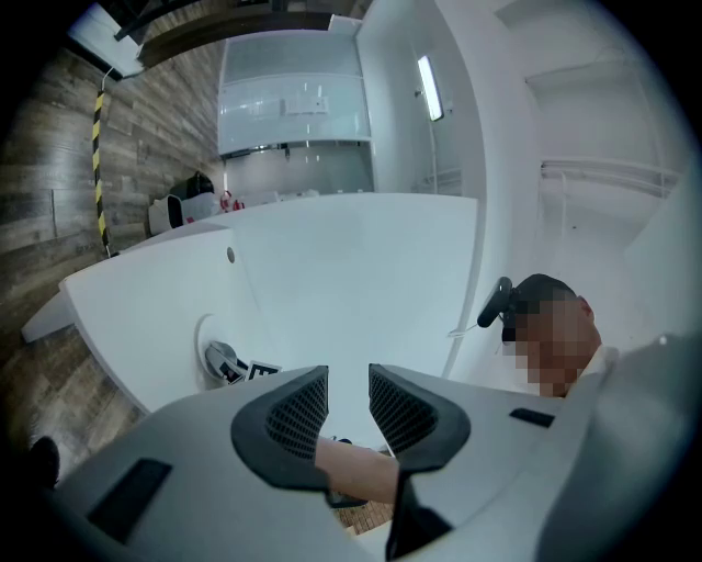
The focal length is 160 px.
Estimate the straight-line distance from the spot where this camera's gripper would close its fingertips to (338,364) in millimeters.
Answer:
1025

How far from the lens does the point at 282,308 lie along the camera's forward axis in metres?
0.76

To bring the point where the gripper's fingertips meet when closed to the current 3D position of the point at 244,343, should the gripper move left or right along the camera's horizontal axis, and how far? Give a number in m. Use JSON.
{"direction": "left", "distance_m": 0.392}

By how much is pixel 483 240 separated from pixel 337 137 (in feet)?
9.09

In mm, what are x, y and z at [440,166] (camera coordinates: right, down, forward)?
(1333, -1746, 2031)

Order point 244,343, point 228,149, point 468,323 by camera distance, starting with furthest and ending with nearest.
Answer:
point 228,149
point 468,323
point 244,343

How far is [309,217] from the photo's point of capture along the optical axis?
0.67 metres

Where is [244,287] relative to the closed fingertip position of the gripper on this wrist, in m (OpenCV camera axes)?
(-0.458, -0.029, 0.505)

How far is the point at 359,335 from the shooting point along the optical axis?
970mm

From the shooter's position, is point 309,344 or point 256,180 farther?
point 256,180

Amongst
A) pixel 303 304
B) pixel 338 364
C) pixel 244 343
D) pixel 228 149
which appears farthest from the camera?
pixel 228 149

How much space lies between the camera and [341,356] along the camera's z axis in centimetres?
98.4

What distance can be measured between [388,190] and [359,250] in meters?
2.44

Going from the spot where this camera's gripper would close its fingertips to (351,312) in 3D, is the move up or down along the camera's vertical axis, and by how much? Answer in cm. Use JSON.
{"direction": "down", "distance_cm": 11.7}

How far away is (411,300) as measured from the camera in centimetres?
101.2

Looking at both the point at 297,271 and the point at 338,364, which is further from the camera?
the point at 338,364

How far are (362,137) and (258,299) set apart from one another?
316.4 centimetres

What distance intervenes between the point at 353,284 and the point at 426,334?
77.3 centimetres

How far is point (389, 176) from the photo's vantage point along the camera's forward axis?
2.56 metres

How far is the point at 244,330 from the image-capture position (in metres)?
0.53

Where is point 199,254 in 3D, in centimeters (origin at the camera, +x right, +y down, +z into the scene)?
(-40.2, -7.1, 33.9)

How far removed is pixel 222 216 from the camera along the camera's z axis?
54.8 cm

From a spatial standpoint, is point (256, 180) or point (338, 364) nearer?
point (338, 364)

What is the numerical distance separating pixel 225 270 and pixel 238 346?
0.845 ft

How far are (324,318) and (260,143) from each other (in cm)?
298.2

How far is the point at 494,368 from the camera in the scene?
6.134 feet

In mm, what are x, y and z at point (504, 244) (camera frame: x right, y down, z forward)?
(1318, -323, 1120)
